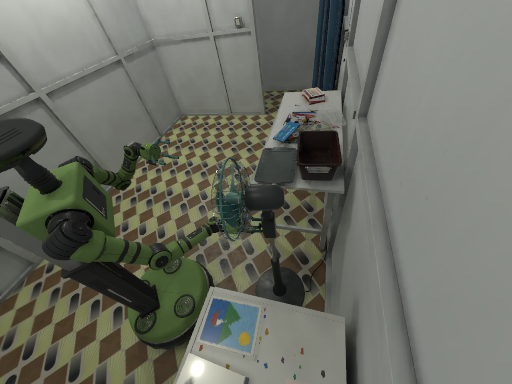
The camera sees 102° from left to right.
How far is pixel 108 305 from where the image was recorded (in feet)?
5.376

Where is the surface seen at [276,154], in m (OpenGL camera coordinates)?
(0.124, 0.227, -1.259)

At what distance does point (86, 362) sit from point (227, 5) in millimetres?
3718

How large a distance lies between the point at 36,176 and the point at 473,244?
1034 mm

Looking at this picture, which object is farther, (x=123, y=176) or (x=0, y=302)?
(x=0, y=302)

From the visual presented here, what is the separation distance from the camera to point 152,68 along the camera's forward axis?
3.135 metres

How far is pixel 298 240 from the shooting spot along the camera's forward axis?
1797mm

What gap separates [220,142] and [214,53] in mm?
1250

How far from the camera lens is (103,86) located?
246.4cm

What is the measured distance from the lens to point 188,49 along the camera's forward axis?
304.5 centimetres

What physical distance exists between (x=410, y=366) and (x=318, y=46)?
10.077 feet

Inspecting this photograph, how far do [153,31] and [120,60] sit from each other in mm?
785

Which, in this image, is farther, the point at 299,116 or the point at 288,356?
the point at 299,116

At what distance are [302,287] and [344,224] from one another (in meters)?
0.650

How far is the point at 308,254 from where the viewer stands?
1699 millimetres

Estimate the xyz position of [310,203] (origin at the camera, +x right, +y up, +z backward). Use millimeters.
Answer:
(539, -114, -2056)

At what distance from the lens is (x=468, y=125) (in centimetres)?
25.6

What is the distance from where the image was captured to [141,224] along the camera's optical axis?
2.174m

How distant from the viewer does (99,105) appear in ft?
8.005

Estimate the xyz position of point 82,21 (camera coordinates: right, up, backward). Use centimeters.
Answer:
(-183.2, 180.0, -219.5)

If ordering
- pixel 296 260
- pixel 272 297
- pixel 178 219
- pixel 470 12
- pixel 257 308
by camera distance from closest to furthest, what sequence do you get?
pixel 470 12, pixel 257 308, pixel 272 297, pixel 296 260, pixel 178 219

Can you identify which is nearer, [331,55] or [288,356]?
[288,356]

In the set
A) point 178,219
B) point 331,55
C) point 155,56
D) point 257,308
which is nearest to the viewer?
point 257,308
